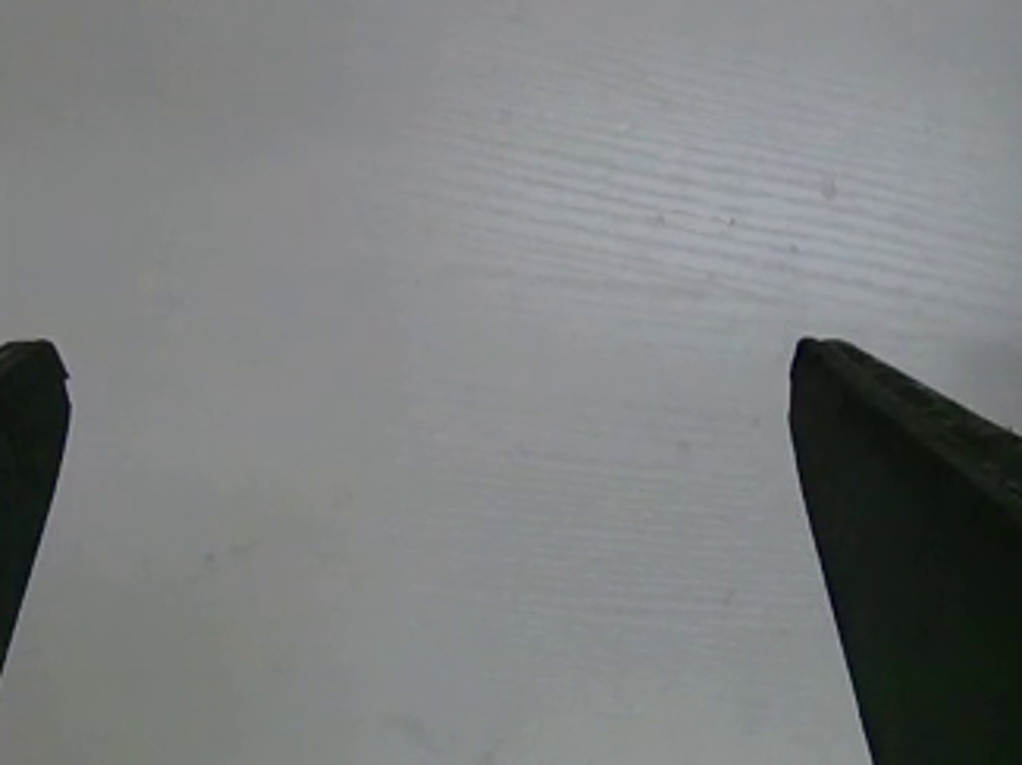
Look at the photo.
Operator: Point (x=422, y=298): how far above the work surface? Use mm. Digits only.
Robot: 0
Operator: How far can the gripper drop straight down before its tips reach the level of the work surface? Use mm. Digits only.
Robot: 201
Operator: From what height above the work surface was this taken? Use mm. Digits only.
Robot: 350
